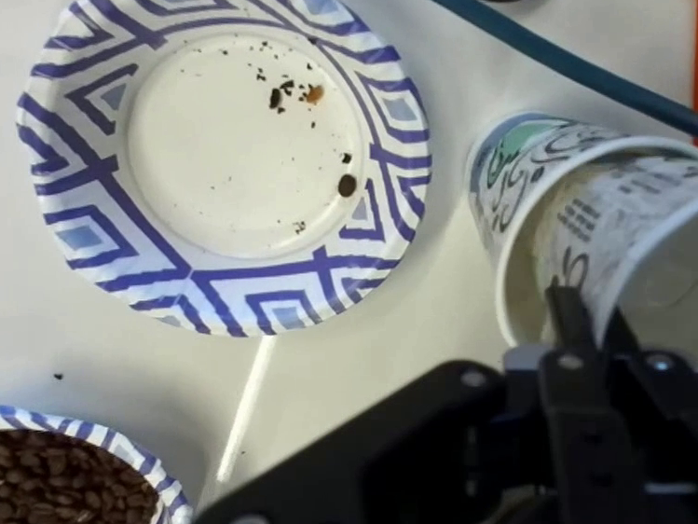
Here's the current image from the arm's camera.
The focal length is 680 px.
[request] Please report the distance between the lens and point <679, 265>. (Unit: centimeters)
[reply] About 23.3cm.
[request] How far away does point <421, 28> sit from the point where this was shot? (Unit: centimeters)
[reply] About 28.8cm.
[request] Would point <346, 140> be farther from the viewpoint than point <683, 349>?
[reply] Yes.
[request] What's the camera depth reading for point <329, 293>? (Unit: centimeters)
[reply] About 29.9cm.
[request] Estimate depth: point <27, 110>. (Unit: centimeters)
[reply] About 26.1cm.
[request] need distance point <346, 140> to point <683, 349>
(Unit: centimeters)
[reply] About 16.5cm.
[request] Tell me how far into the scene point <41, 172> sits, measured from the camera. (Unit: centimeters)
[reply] About 27.2cm.
